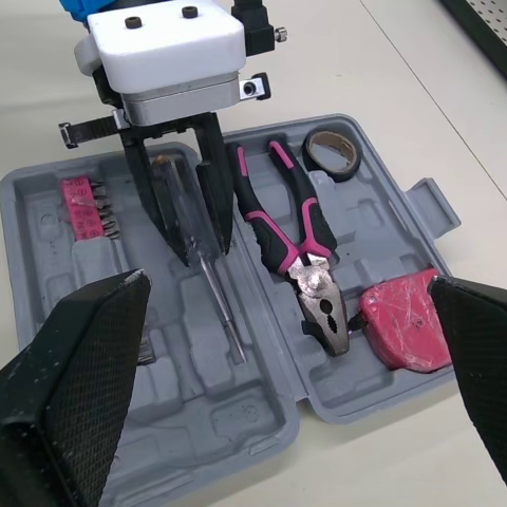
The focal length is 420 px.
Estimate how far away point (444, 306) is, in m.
0.10
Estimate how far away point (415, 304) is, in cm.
24.8
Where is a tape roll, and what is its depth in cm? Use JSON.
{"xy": [320, 139], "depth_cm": 30.7}
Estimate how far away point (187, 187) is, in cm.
26.5
